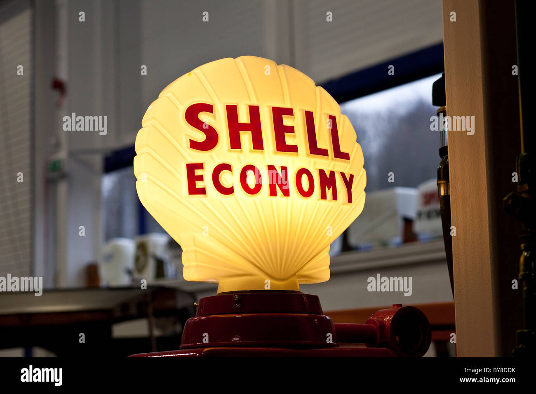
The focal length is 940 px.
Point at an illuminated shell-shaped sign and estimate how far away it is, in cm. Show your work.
Pixel: (250, 174)
Edges: (189, 72), (316, 281)
Apparent size = √((316 - 189)² + (281 - 72)²) = 245 px
Actual size ≈ 46.0 cm
Depth = focal length × actual size / apparent size = 940 × 46.0 / 245 = 176.5 cm
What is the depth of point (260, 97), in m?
1.763
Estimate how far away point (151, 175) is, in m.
1.784
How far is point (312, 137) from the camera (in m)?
1.771
